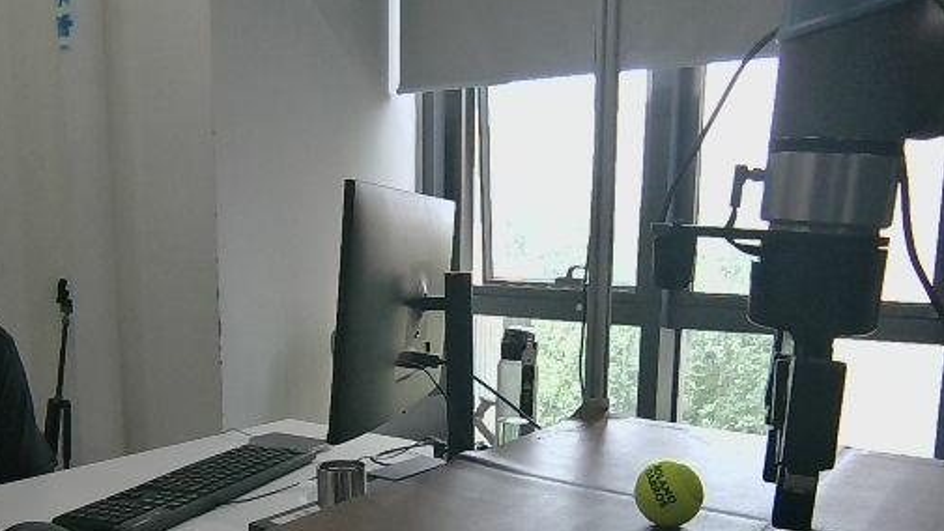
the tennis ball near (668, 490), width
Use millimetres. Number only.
65
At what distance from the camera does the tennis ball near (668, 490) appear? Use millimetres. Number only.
864
